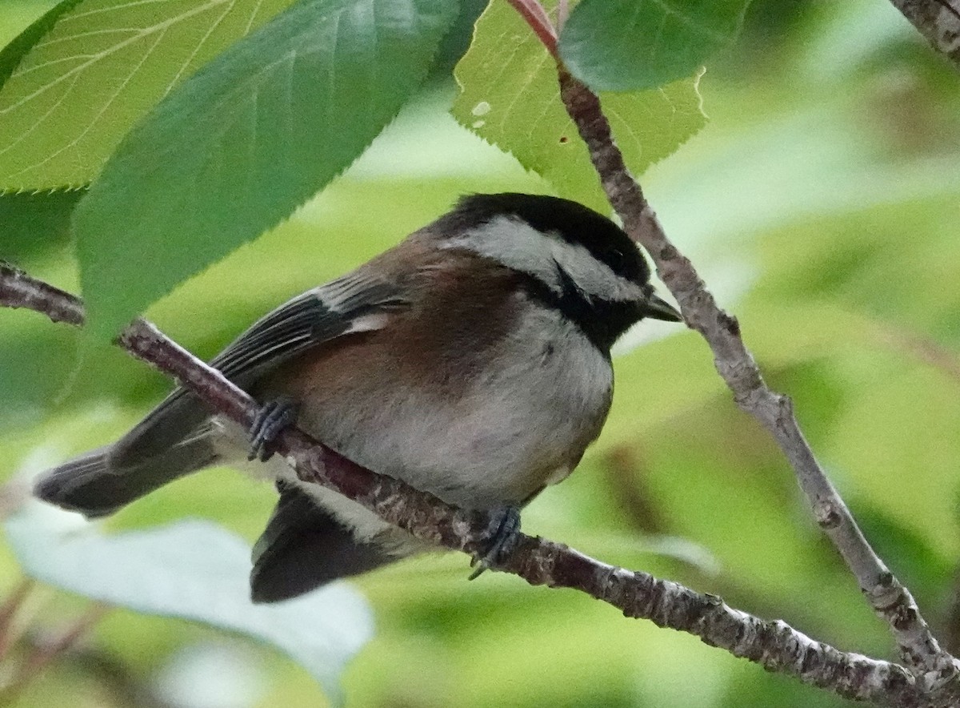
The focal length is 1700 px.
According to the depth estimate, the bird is 26.3 centimeters from the camera.
